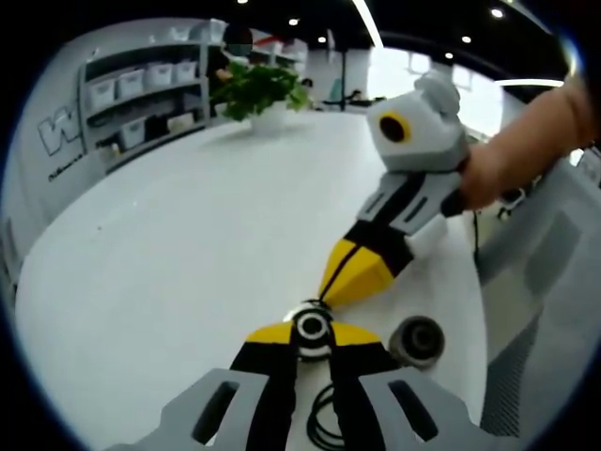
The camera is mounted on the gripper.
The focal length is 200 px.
viewer distance to the wheel @ (311,325): 0.12 m
the spot at pixel (408,166) depth estimate: 0.15 m
the spot at pixel (226,261) distance from viewpoint: 0.19 m
